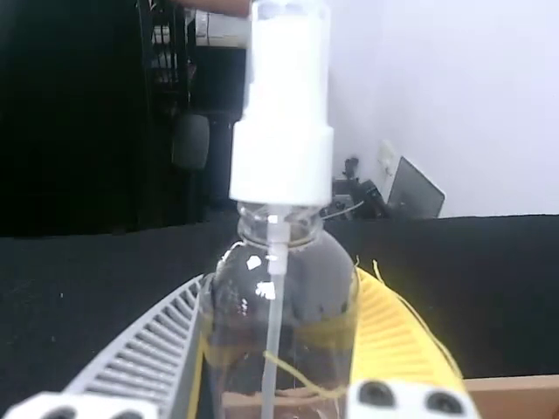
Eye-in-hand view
Q: What is the depth value of point [485, 308]?
A. 55.0cm
B. 29.5cm
A: B
Q: Could you work out the distance between point [465, 199] and point [472, 84]?
A. 9.4cm
B. 16.2cm
C. 48.6cm
D. 28.1cm
A: D
Q: What depth does the camera see point [465, 199] at?
A. 100.5cm
B. 182.9cm
A: A
Q: Point [485, 308] is how far from point [443, 73]?
A. 598.9cm
B. 321.5cm
C. 172.6cm
D. 92.6cm
A: D
Q: Say how much deeper point [472, 84] sits than point [41, 344].
A. 71.5cm
B. 168.2cm
C. 109.7cm
D. 257.9cm
A: A
Q: How far from the camera would you say point [186, 383] is?
A. 8.9cm
B. 3.4cm
C. 2.1cm
D. 5.5cm
A: A
Q: Of point [443, 73] and point [384, 56], which has the smaller depth?
A. point [443, 73]
B. point [384, 56]
A: A
